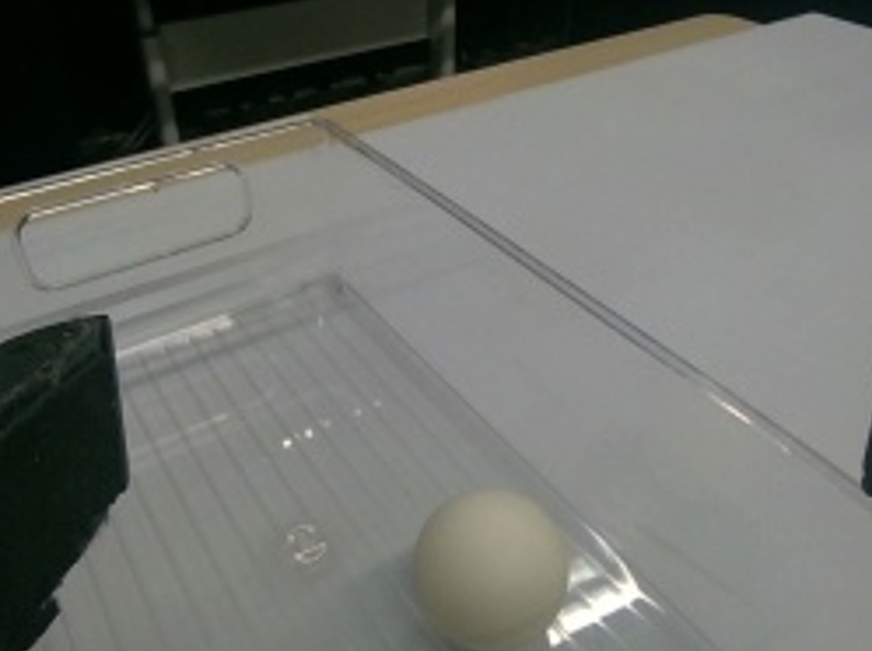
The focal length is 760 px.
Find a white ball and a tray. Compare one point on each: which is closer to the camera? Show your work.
White ball: pixel (492, 544), depth ~ 18.8 cm
Tray: pixel (372, 369), depth ~ 29.9 cm
Depths: 18.8 < 29.9
Closer to the camera: white ball
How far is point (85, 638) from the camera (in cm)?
20.7
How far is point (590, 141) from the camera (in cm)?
47.6
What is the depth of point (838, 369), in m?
0.300
